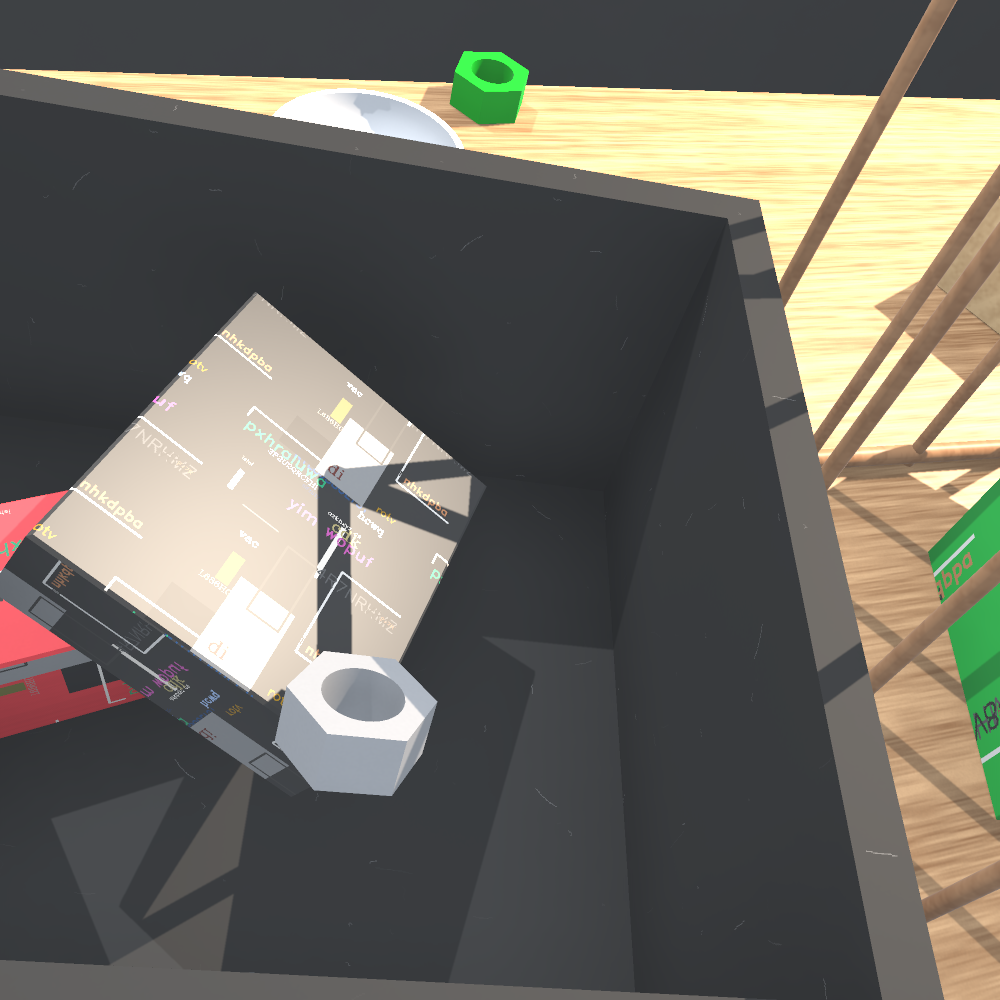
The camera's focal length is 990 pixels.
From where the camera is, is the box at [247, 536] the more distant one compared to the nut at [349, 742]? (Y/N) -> Y
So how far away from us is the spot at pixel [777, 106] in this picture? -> 0.526 m
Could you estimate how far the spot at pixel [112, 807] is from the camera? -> 0.252 m
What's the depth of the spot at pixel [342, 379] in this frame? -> 0.253 m
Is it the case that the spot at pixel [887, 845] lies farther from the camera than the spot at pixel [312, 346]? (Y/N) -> N
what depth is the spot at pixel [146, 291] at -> 0.273 m
